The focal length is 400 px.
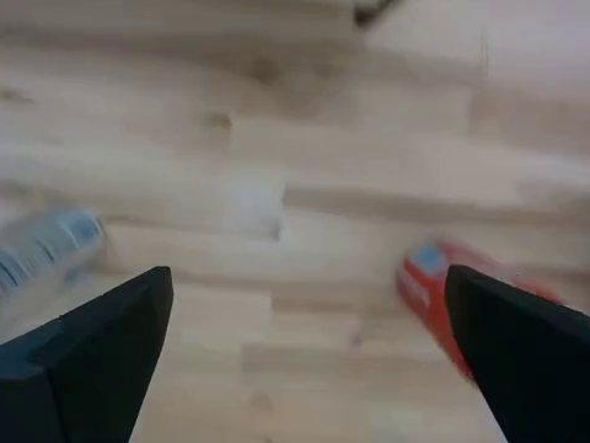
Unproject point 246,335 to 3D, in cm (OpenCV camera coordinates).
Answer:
(-4.0, 9.2, 32.2)

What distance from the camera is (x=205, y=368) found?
12.82 inches

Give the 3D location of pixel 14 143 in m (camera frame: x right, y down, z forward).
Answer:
(-0.203, -0.056, 0.277)

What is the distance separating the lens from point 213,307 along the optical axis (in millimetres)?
315

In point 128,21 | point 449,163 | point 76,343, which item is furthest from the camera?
point 449,163

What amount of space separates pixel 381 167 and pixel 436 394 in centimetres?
20.0

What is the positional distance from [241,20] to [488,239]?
24.6 cm

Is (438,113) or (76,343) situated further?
(438,113)

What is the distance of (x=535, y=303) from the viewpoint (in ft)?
0.284

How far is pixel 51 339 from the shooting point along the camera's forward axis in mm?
64

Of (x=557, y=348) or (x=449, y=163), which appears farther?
(x=449, y=163)

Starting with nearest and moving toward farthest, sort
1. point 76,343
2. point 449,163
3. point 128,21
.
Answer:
point 76,343
point 128,21
point 449,163

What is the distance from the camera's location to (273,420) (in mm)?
340

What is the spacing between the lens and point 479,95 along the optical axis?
0.293 metres

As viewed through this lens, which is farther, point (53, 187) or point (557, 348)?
point (53, 187)

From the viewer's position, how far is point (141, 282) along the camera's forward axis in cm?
9.2

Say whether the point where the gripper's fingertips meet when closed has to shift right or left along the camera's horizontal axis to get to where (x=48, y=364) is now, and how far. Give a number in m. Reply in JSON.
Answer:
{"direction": "left", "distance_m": 0.042}

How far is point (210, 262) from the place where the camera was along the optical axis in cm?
30.7

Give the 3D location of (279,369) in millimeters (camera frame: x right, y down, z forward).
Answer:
(-13, 122, 330)

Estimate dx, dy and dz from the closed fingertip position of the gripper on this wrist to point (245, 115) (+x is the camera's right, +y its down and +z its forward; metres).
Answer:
(-0.042, -0.094, 0.175)

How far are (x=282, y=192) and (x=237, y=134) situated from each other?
2.09 inches

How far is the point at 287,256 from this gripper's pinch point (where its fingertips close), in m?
0.201

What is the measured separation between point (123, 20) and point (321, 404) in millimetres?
332

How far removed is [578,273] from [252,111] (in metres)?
0.291

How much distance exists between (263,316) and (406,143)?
0.566ft

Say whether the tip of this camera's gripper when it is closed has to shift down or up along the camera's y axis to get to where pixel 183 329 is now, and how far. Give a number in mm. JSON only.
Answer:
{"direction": "down", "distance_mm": 68}

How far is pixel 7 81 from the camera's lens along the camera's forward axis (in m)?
0.268
